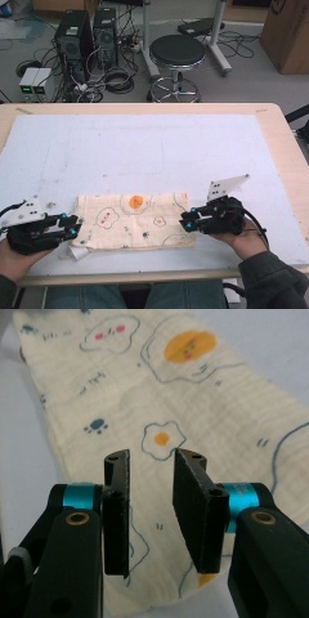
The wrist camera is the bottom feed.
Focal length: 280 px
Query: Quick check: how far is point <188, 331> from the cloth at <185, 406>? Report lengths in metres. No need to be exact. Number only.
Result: 0.06
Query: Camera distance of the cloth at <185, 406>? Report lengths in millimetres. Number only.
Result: 188
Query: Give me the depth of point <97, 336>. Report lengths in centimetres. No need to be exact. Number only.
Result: 26
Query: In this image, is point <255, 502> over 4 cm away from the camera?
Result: Yes
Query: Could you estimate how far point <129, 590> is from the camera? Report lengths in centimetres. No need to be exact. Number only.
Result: 13
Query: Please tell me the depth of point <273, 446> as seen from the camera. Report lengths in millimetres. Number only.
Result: 150
